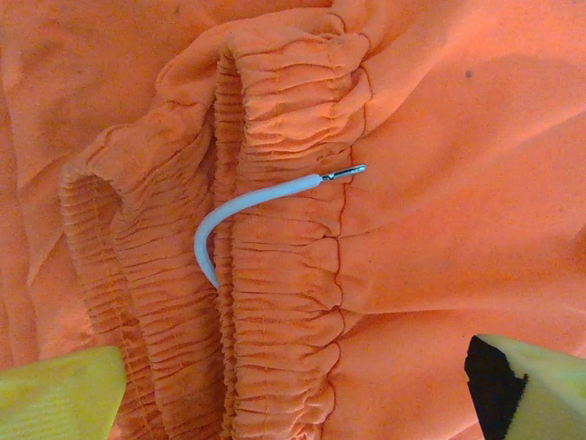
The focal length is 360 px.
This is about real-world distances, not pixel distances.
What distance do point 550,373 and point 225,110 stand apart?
0.108 m

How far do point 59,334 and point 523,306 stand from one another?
197 millimetres

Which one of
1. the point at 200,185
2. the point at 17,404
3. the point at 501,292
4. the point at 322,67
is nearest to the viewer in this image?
the point at 17,404

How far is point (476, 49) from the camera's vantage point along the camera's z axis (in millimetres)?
127

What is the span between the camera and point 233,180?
0.123 meters

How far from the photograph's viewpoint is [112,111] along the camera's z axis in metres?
0.134

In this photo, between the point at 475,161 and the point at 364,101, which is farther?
the point at 475,161

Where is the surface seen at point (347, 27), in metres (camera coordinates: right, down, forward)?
(0.019, -0.061, 0.113)

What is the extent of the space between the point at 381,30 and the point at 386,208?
0.061 m

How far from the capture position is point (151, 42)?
0.131 meters

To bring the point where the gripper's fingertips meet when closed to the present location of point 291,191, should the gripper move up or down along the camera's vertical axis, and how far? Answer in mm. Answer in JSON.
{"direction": "up", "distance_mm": 44}

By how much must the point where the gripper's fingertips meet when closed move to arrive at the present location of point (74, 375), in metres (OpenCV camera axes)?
(-0.046, -0.002, -0.018)

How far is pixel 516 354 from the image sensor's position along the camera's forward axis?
0.254 feet

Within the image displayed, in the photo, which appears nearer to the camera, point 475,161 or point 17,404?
point 17,404

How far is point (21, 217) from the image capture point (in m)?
0.136

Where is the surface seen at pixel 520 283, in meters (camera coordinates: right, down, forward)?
(0.101, 0.027, 0.155)

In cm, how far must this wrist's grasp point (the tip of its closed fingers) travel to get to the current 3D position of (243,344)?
3.8

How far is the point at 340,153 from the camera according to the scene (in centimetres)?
12.6

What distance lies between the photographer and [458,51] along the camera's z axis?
4.88 inches

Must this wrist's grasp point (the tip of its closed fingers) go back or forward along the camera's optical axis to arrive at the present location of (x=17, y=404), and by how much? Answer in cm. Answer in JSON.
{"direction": "back", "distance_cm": 2.9}

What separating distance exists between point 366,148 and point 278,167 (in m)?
0.035

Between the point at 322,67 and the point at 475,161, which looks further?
the point at 475,161

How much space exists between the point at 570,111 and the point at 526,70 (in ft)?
0.090

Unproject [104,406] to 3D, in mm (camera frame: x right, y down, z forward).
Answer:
(-44, 45, 86)

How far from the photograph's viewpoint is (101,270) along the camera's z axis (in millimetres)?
129

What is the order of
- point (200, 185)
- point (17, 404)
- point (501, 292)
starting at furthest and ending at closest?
1. point (501, 292)
2. point (200, 185)
3. point (17, 404)

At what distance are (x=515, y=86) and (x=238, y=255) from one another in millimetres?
120
